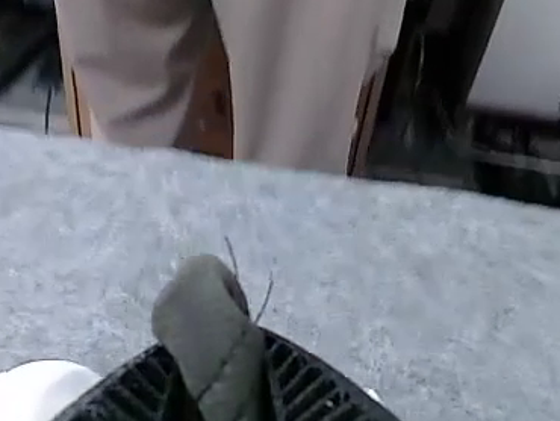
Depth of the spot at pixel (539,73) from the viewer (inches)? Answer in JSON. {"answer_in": 51.4}
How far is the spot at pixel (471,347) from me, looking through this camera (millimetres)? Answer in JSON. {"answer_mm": 343}
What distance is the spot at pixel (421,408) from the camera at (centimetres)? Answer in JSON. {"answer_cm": 31.6}
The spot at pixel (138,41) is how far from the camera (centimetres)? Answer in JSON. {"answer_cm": 62.9}
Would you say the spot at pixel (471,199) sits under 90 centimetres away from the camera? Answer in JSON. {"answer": true}
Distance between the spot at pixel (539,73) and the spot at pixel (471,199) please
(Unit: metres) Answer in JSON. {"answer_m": 0.986}
